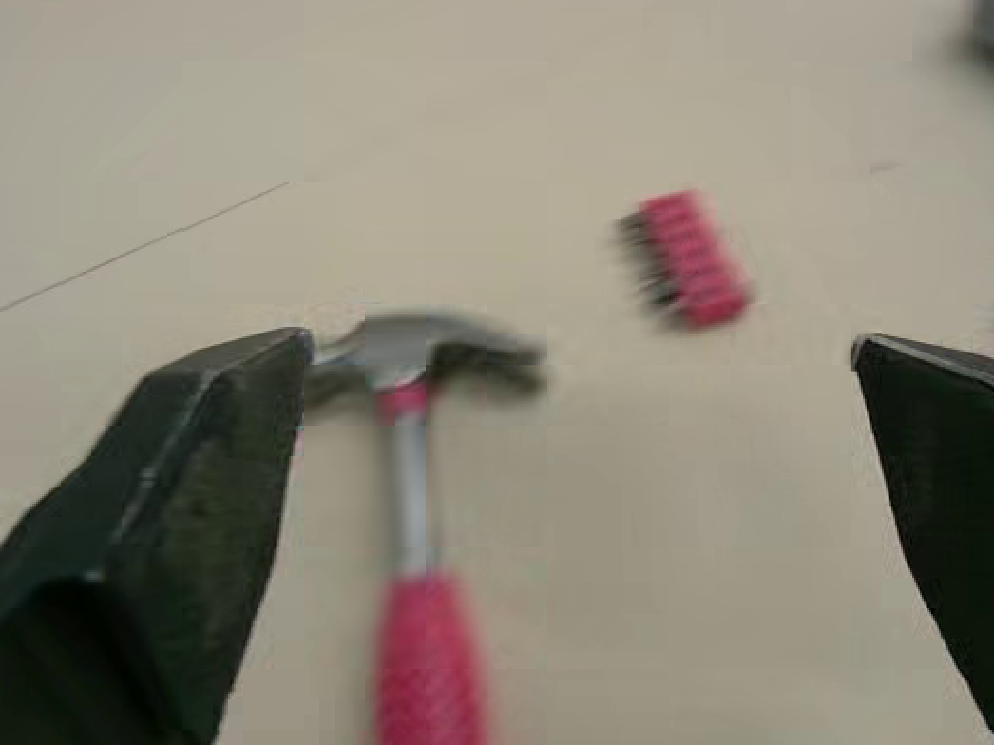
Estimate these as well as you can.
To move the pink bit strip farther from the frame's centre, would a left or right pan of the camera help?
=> left
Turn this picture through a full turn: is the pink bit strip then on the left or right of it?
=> right
